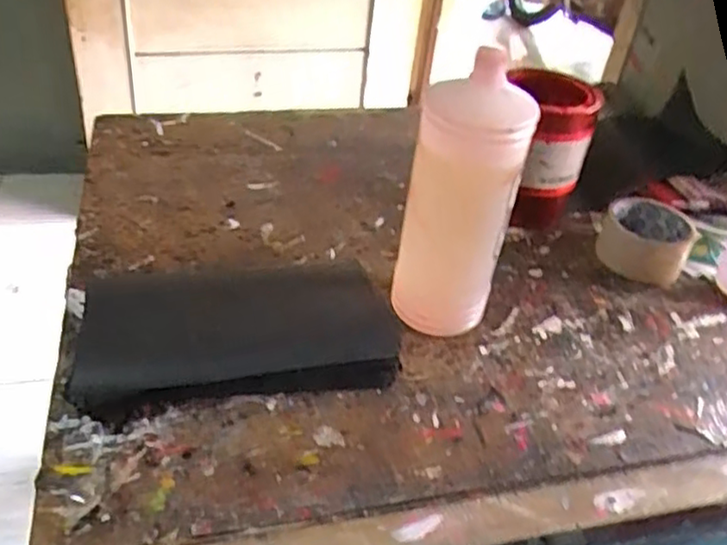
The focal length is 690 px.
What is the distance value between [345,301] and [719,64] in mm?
583

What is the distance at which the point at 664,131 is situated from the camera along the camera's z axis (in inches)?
35.36

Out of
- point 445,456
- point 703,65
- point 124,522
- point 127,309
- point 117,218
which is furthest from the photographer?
point 703,65

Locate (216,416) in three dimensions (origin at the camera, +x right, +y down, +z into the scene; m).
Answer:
(-0.109, 0.106, 0.508)

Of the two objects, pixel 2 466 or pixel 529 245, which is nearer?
pixel 529 245

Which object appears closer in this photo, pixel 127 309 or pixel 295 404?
pixel 295 404

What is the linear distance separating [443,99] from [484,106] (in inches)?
1.25

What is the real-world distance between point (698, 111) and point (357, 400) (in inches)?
24.25

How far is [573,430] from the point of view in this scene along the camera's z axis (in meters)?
0.529

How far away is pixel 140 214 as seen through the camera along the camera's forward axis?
27.77 inches

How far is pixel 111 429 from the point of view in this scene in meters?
0.485

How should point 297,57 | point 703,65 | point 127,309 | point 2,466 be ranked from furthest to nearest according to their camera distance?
1. point 297,57
2. point 2,466
3. point 703,65
4. point 127,309

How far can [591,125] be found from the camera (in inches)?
27.66

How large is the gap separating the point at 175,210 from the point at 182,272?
113 millimetres

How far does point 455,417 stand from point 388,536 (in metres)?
0.150

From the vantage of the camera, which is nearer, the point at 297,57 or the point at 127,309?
the point at 127,309

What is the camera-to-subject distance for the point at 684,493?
1.444ft

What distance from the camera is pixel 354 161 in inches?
33.25

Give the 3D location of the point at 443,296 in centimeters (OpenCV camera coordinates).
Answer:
(6.8, 2.0, 57.8)

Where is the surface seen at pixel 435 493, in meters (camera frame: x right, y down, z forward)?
(0.049, 0.152, 0.472)

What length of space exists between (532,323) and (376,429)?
7.79 inches

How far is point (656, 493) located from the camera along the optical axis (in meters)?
0.437

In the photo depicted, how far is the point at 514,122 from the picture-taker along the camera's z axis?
49.2 centimetres
